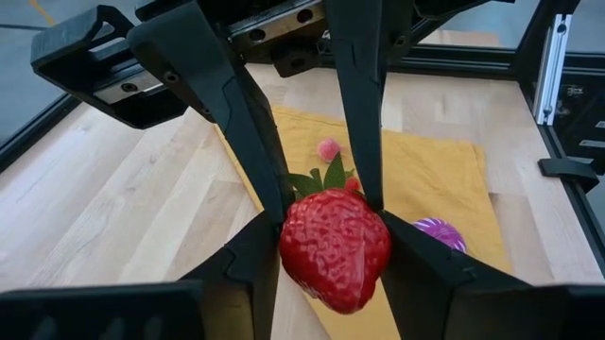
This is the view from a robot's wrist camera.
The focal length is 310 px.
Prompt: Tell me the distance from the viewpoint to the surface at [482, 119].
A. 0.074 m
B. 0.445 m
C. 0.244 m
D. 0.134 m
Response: B

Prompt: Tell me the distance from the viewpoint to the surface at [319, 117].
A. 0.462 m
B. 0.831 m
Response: A

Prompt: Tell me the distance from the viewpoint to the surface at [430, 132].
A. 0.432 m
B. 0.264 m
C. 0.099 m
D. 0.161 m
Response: A

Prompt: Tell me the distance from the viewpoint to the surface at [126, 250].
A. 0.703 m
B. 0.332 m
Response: B

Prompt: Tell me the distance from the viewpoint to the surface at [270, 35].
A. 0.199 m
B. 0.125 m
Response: B

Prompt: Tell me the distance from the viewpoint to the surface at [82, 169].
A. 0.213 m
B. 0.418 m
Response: B

